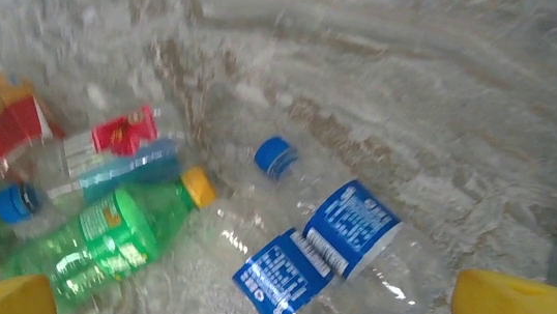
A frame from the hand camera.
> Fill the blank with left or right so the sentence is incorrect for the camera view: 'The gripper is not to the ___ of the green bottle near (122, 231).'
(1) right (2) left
(1) right
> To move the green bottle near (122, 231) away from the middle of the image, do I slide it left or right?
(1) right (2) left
(2) left
